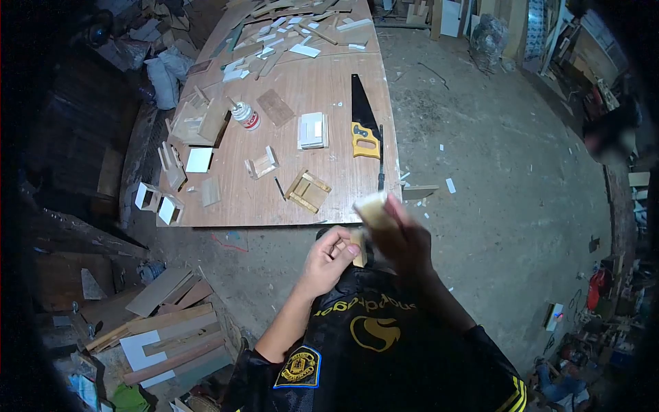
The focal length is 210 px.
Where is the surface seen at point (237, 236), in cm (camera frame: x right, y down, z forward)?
(-84.0, 18.9, 156.3)

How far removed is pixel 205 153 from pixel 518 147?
8.219ft

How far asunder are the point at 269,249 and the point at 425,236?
1.436 meters

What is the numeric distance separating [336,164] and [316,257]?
1.631 feet

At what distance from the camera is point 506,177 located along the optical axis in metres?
1.445

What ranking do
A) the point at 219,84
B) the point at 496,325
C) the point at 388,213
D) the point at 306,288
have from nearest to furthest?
the point at 388,213
the point at 306,288
the point at 219,84
the point at 496,325

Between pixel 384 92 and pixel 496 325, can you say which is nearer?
pixel 384 92

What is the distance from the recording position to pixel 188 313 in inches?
47.59

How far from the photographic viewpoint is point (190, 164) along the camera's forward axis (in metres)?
0.794

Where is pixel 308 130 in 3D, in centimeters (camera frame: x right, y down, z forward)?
(-11.9, -30.0, 72.1)

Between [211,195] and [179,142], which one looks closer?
[211,195]

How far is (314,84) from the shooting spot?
795 millimetres

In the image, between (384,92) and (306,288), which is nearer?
(306,288)

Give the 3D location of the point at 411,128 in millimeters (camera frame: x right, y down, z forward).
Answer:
(549, -663, 1496)

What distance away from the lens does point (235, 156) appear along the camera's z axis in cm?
80.2

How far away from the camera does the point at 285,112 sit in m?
0.772

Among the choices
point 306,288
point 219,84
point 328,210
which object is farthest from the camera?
point 219,84

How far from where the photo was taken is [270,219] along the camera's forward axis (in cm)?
75.3

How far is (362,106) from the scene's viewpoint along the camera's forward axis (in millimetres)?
753

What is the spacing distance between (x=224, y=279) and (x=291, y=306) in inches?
62.34

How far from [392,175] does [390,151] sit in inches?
3.63

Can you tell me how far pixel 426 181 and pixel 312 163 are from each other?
1018 millimetres

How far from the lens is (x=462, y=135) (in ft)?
4.874
